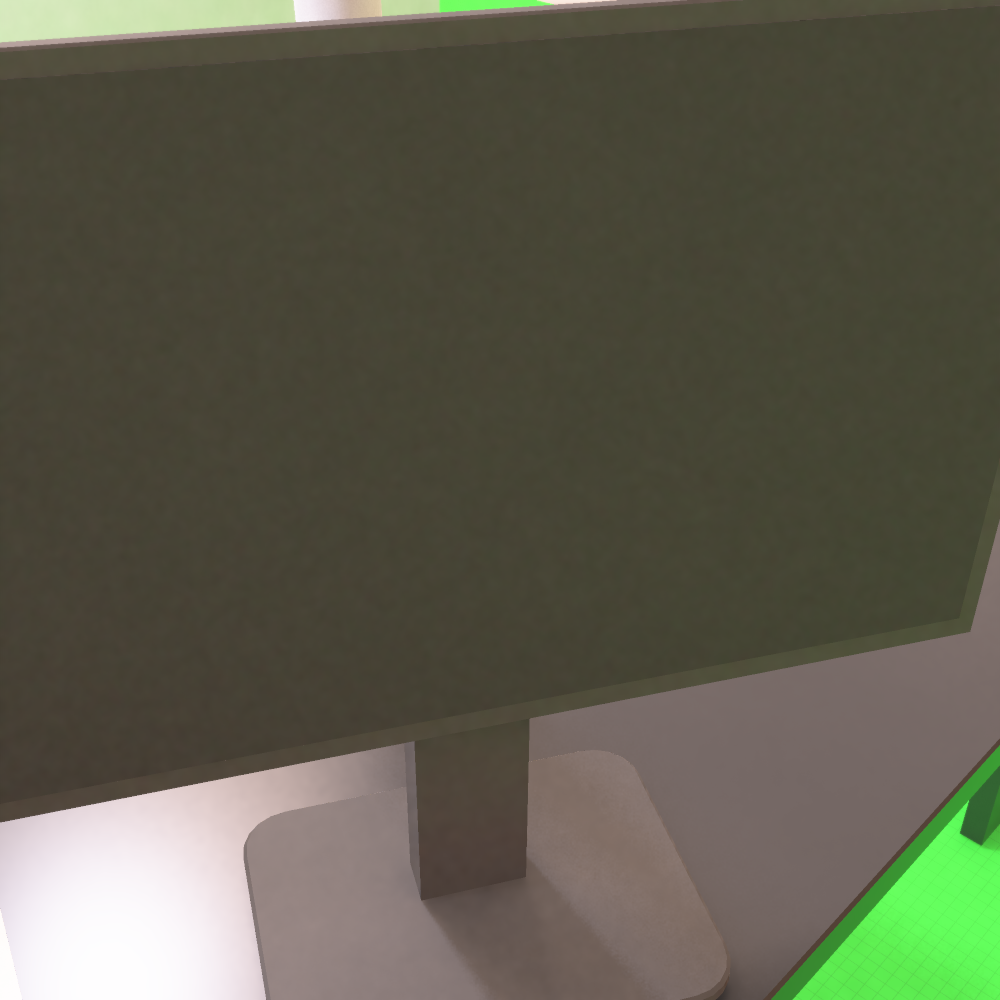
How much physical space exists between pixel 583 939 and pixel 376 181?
0.39m

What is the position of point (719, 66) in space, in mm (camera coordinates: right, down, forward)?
(75, -149, 459)

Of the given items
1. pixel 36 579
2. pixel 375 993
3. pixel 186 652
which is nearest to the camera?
pixel 36 579

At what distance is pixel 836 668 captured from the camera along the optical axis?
831 mm

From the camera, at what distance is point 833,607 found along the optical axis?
2.040ft

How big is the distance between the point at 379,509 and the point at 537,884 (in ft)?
0.84

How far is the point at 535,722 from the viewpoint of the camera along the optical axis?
790mm

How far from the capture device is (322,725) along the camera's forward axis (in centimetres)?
57.4

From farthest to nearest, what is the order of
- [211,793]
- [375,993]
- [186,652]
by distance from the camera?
[211,793], [375,993], [186,652]

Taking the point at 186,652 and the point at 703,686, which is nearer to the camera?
the point at 186,652

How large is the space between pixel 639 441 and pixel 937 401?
136 mm

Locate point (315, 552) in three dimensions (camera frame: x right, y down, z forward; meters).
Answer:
(-0.072, 0.021, 0.523)

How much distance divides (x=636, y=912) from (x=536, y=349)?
12.35 inches

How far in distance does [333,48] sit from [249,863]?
432 millimetres

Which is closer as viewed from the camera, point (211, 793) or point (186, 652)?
point (186, 652)

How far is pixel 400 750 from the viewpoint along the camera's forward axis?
30.34 inches

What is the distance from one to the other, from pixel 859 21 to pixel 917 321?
131 mm

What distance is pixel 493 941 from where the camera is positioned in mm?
650

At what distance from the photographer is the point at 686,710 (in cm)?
79.9

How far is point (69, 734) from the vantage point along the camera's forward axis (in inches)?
21.19

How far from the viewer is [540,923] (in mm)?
658

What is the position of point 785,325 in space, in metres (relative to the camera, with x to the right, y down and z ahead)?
(0.113, -0.069, 0.526)
